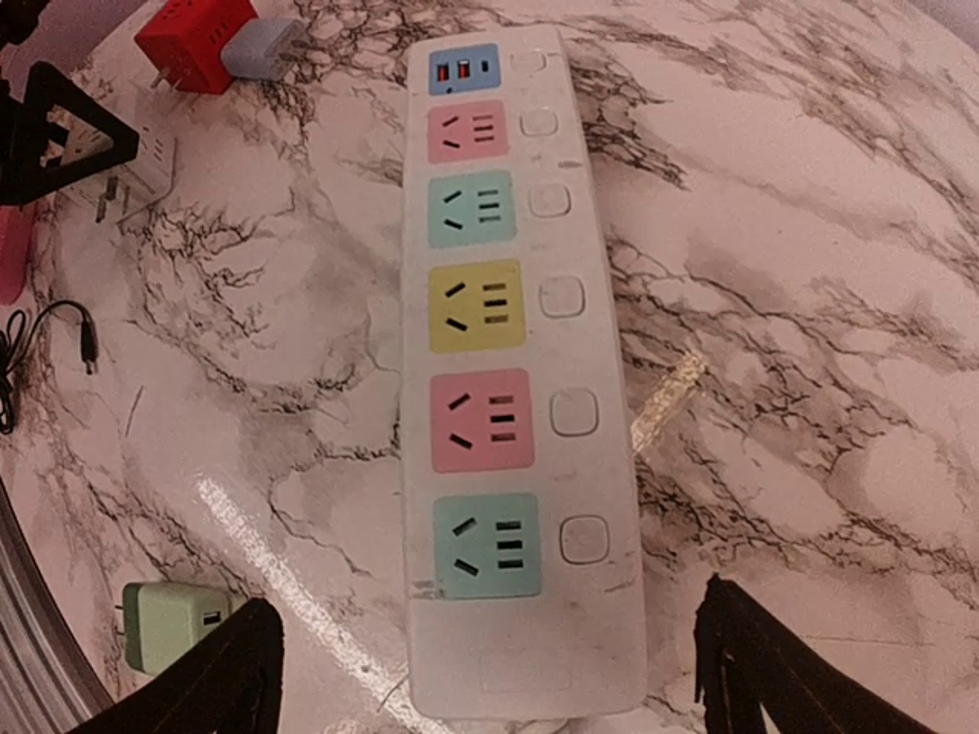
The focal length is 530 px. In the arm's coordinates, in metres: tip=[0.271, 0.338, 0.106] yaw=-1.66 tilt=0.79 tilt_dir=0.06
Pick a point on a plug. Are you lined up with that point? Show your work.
Plug: pixel (136, 161)
Spot straight below the gripper: (511, 594)
Error right in the picture ≈ -0.201 m
Error up in the picture ≈ 0.205 m
Picture right, in the arm's axes = (cos(yaw), sin(yaw)) = (cos(-1.66), sin(-1.66)) = (-0.089, -0.996)
Picture up, in the arm's axes = (-sin(yaw), cos(yaw)) = (0.996, -0.089)
Move = error right · picture right + error up · picture up = -0.201 · (-0.089, -0.996) + 0.205 · (0.996, -0.089) = (0.222, 0.182) m
Goal = tip + move = (0.271, 0.338) + (0.222, 0.182) = (0.493, 0.520) m
Distance to move = √(0.222² + 0.182²) = 0.287 m
Lined up (within 0.02 m)? 0.287 ≥ 0.02, so no
